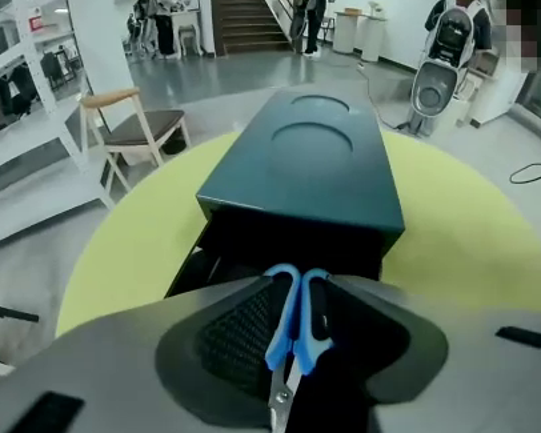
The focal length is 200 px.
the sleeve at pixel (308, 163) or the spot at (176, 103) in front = The sleeve at pixel (308, 163).
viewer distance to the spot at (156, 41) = 2.57 m.
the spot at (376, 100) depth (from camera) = 1.95 m.
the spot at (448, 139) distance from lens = 1.43 m.
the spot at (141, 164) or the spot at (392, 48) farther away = The spot at (392, 48).
